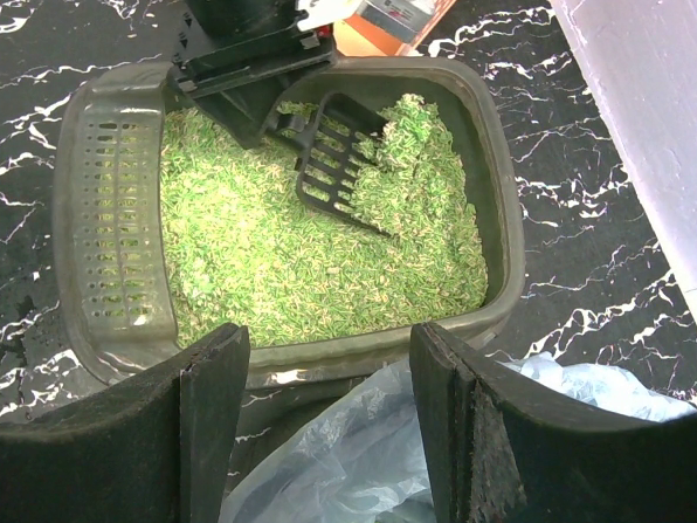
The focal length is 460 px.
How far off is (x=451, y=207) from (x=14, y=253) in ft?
1.26

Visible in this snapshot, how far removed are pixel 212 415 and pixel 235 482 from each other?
0.30 meters

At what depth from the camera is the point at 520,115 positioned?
0.51m

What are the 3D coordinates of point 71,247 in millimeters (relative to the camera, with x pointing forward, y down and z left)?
(313, -10, 192)

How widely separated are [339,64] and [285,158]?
0.10m

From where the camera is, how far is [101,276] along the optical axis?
0.31 m

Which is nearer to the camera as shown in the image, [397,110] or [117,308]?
[117,308]

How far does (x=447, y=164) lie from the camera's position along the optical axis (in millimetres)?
445

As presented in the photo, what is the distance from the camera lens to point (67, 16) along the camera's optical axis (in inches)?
16.70

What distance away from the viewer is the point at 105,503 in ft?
0.23

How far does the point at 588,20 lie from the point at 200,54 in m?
0.48

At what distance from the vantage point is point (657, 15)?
18.67 inches

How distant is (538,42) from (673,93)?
0.15 meters

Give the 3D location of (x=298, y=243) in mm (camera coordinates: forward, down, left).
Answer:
(413, -16, 45)

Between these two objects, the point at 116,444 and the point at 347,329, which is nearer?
the point at 116,444

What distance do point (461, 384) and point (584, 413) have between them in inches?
1.00

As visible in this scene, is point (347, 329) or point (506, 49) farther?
point (506, 49)

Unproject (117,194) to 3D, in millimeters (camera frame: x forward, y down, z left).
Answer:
(330, -48, 167)

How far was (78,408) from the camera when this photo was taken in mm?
83

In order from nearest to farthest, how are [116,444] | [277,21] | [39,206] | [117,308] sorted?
[116,444] < [277,21] < [117,308] < [39,206]

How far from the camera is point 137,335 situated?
1.012 feet

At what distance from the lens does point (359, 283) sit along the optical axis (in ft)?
1.36

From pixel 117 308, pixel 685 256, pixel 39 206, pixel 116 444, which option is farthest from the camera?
pixel 685 256
